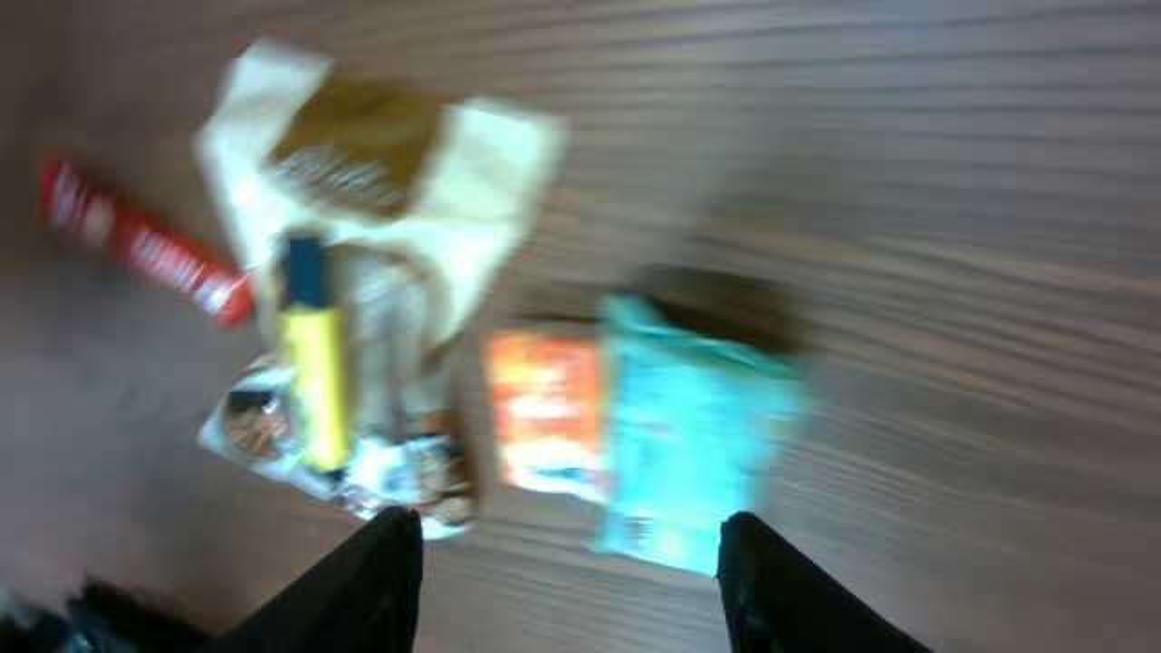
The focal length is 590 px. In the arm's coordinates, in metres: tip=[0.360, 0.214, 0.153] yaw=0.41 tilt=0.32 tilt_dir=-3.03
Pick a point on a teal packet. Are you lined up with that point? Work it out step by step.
Teal packet: pixel (708, 401)
Going straight down, the gripper lands at: (695, 287)
Error right in the image: about 0.011 m
Error up in the image: about -0.035 m
Image right, in the arm's axes = (cos(yaw), sin(yaw)) = (cos(0.41), sin(0.41)) = (0.917, 0.399)
Image up, in the arm's axes = (-sin(yaw), cos(yaw)) = (-0.399, 0.917)
Move = error right * image right + error up * image up = 0.011 * (0.917, 0.399) + (-0.035) * (-0.399, 0.917) = (0.024, -0.028) m
Target = tip + move = (0.360, 0.214) + (0.024, -0.028) = (0.384, 0.186) m
Distance to move = sqrt(0.024^2 + (-0.028)^2) = 0.037 m
Lined up (within 0.02 m)? 0.037 >= 0.02, so no
